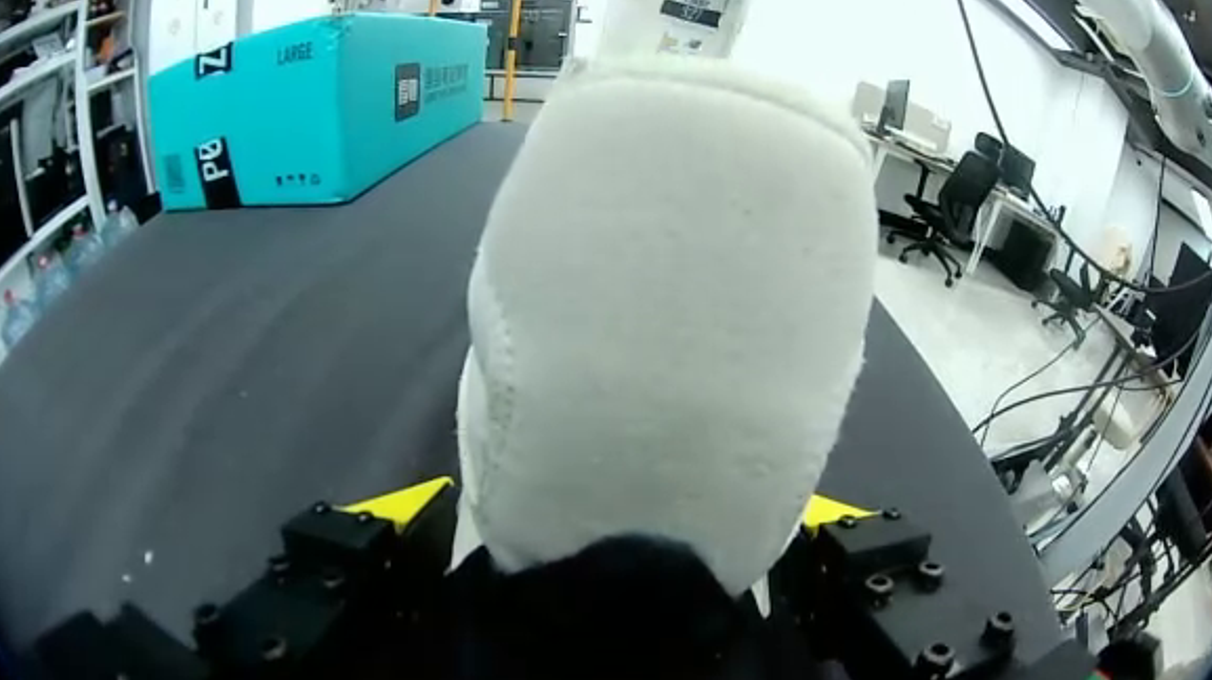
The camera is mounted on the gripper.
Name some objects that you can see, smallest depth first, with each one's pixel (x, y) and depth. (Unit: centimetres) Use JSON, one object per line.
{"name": "teal cardboard box", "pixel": [322, 110], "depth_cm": 25.3}
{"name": "black office chair", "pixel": [946, 223], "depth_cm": 227.4}
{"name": "computer monitor", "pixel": [893, 114], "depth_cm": 229.5}
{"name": "white desk", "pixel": [883, 145], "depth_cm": 234.6}

